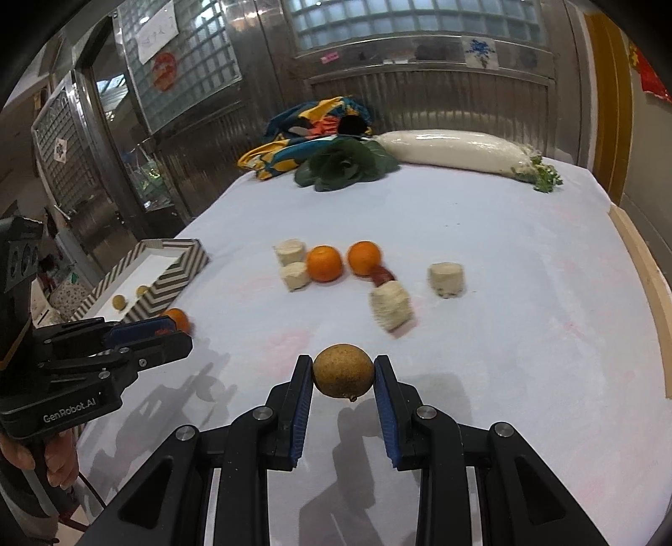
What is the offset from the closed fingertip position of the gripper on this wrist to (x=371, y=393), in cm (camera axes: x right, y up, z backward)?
(2.1, -2.4, -2.7)

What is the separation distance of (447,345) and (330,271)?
117 mm

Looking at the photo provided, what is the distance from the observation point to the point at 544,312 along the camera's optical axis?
0.161m

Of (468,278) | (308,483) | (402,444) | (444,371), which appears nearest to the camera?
(402,444)

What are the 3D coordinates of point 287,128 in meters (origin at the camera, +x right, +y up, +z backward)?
(-0.135, 0.449, -0.571)

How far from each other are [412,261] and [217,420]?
0.704 ft

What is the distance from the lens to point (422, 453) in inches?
2.46

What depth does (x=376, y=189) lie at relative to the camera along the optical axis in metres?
0.359

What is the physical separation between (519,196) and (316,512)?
0.419m

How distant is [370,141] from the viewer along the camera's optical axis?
40.3 cm

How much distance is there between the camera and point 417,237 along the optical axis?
10.16 inches

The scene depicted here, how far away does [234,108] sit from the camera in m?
0.618

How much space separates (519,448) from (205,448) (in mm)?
95

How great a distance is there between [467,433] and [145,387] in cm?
26.4

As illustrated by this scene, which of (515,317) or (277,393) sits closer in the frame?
(277,393)

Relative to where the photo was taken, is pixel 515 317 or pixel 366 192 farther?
pixel 366 192

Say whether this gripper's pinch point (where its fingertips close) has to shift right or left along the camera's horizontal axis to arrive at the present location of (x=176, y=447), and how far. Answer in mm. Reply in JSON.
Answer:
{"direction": "left", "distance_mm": 48}

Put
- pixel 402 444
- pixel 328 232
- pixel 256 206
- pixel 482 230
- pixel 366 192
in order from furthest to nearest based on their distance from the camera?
1. pixel 256 206
2. pixel 366 192
3. pixel 328 232
4. pixel 482 230
5. pixel 402 444

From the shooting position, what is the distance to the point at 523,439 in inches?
2.18

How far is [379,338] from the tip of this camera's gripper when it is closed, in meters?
0.063

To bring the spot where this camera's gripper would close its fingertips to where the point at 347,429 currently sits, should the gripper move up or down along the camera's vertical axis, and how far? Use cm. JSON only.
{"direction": "down", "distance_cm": 4.3}

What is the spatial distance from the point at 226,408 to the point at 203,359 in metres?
0.059

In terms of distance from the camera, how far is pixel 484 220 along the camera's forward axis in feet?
0.848

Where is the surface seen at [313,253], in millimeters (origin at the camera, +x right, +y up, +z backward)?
(-21, 39, -229)

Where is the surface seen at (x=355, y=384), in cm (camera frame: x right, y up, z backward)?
(0.7, -3.7, -10.7)

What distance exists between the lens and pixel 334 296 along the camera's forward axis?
22.4cm
